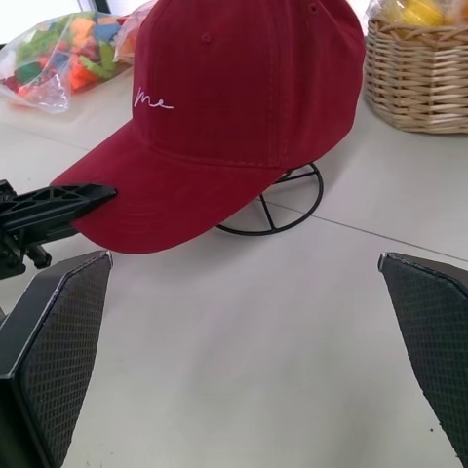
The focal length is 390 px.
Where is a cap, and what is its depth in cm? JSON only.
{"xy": [246, 92], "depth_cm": 25.6}
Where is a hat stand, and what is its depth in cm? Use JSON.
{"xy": [233, 231], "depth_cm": 35.9}
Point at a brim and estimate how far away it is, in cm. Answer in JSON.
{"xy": [172, 199], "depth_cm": 26.9}
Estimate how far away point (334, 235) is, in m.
0.333
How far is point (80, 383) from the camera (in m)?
0.077
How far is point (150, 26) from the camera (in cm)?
26.6
